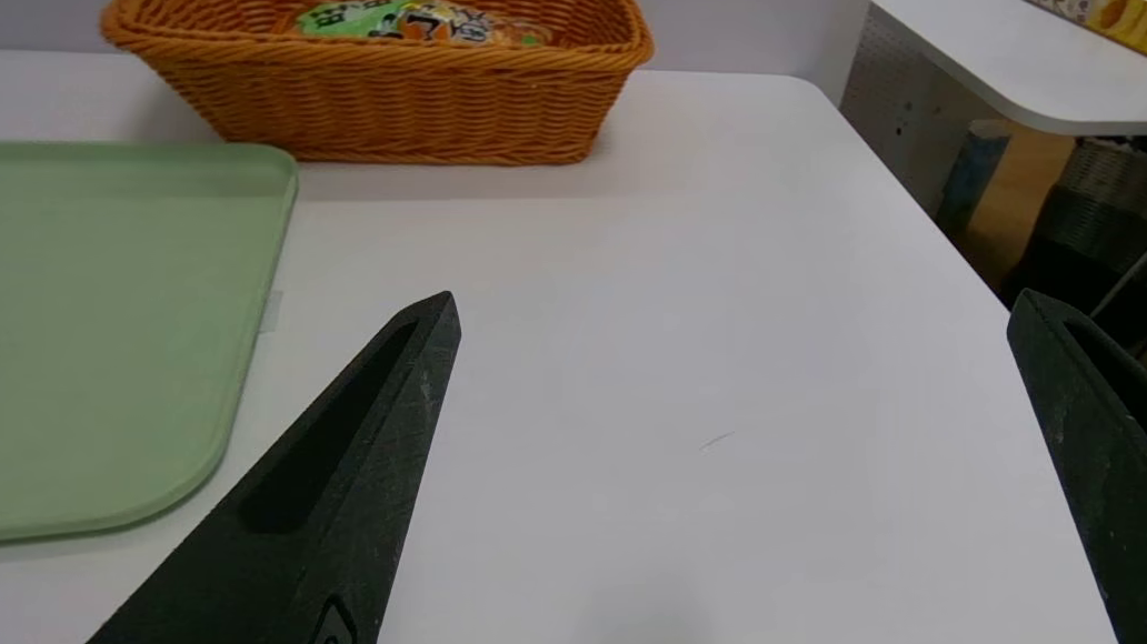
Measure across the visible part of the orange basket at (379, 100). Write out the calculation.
Real size ≈ 27.1 cm
Opposite edges: (113, 42), (644, 62)
Size in pixels = sqrt((644 - 113)^2 + (62 - 42)^2) = 531 px
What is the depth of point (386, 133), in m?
0.442
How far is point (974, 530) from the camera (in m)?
0.306
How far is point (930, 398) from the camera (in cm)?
36.2
